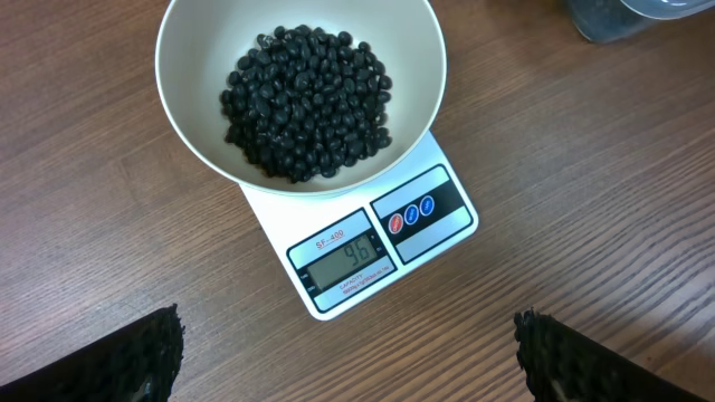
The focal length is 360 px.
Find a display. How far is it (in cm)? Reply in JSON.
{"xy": [355, 255], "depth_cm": 27.9}
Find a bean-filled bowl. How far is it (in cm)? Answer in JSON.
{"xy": [212, 29], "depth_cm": 24.3}
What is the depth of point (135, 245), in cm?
28.5
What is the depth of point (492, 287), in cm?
30.1
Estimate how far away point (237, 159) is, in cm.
24.7
